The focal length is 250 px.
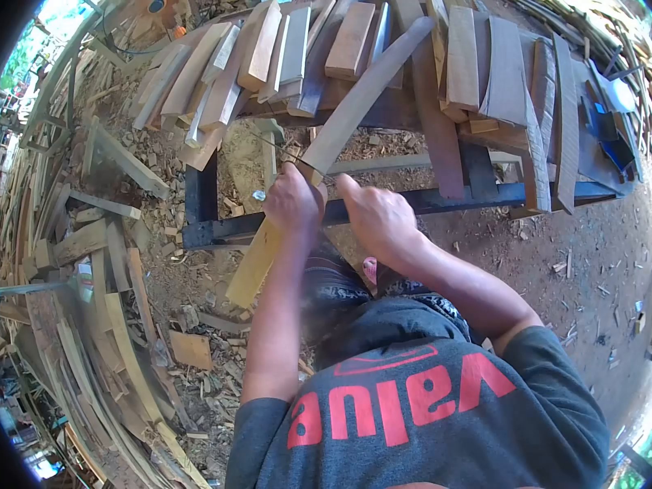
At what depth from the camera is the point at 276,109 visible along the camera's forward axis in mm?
397

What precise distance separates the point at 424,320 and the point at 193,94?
0.596 meters

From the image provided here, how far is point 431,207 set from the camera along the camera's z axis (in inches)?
15.07

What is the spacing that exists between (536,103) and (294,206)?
1.732 feet

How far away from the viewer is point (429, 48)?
0.326 metres

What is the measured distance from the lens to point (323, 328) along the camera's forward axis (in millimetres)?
526

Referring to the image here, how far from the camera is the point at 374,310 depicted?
443mm

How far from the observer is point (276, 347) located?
0.989ft

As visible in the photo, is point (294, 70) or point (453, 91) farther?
point (294, 70)

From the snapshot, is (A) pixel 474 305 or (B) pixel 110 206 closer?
(A) pixel 474 305

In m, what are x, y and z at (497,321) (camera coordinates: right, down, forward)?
(0.216, 0.098, 0.252)

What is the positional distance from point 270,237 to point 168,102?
35.6cm

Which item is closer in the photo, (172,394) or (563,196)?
(563,196)

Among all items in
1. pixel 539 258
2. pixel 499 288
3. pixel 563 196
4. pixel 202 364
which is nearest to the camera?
pixel 499 288

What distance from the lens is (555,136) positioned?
31.7 cm

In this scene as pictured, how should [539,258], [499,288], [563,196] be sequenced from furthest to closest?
[539,258], [563,196], [499,288]

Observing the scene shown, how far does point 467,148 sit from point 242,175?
100.1 centimetres

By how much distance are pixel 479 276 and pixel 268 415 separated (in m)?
0.289

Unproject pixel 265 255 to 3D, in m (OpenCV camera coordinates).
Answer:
(-0.095, 0.018, 0.387)

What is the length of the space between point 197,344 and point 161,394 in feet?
2.193

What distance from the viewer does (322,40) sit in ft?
1.178

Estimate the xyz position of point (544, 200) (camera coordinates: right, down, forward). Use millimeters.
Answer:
(329, -69, 270)

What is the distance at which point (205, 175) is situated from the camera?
0.472 metres
